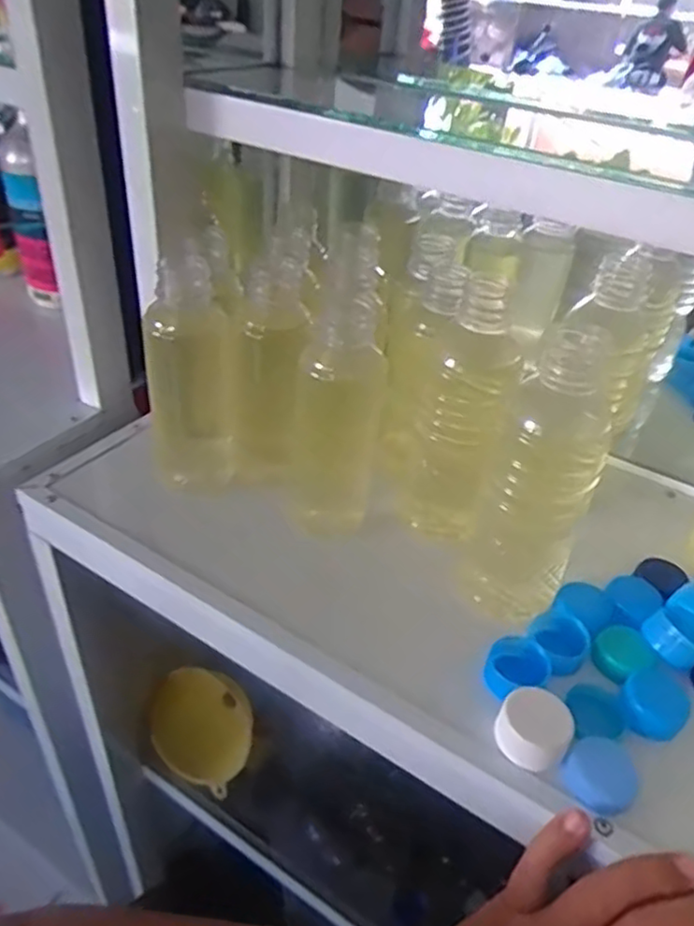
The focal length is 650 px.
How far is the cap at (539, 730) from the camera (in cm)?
30.9
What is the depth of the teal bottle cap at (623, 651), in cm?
35.6
